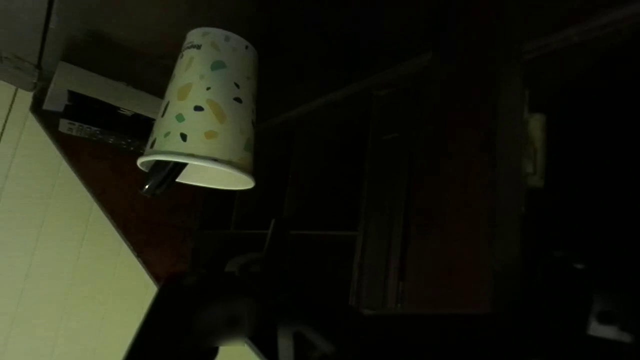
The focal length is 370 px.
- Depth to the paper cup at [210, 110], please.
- Somewhere near 26.2 cm.
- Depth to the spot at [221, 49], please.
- Somewhere near 27.9 cm.
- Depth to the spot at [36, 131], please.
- Somewhere near 83.0 cm.
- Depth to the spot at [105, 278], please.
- Somewhere near 88.3 cm.
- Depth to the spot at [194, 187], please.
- Somewhere near 58.4 cm.
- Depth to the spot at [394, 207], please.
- Somewhere near 29.2 cm.
